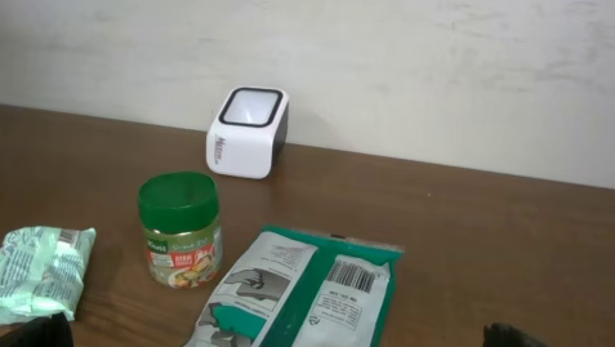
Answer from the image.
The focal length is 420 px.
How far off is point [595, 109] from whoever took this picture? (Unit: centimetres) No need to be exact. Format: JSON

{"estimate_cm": 53}

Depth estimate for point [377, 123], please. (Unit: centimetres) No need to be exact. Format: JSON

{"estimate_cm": 62}

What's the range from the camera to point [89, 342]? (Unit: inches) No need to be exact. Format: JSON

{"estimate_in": 12}

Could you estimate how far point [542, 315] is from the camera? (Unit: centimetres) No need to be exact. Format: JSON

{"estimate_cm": 35}

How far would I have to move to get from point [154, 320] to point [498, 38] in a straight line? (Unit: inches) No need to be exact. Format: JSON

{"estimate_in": 19}

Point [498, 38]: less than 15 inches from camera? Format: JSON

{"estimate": false}

